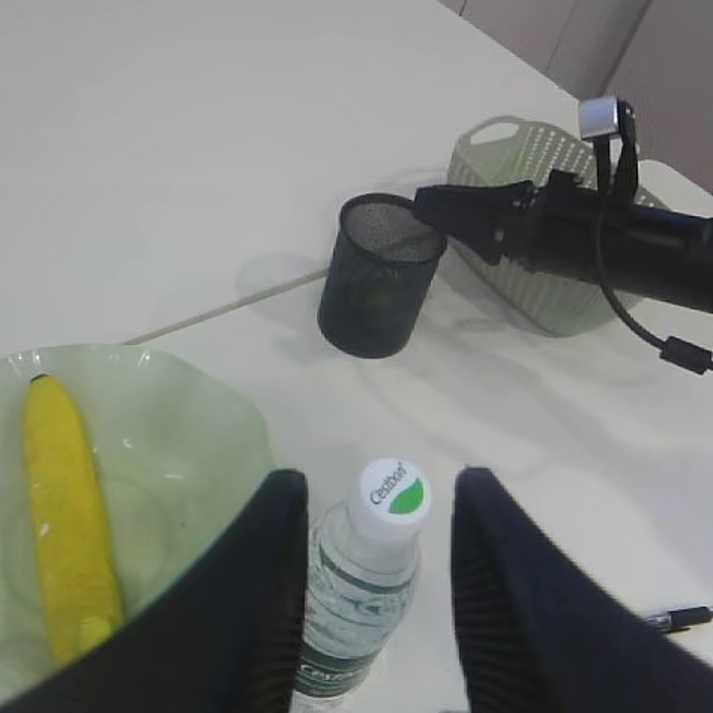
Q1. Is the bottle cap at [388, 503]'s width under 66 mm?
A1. yep

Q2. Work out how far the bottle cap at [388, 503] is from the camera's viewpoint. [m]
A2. 0.289

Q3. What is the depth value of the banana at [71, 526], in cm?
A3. 39.4

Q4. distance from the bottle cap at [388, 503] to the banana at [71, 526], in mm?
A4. 199

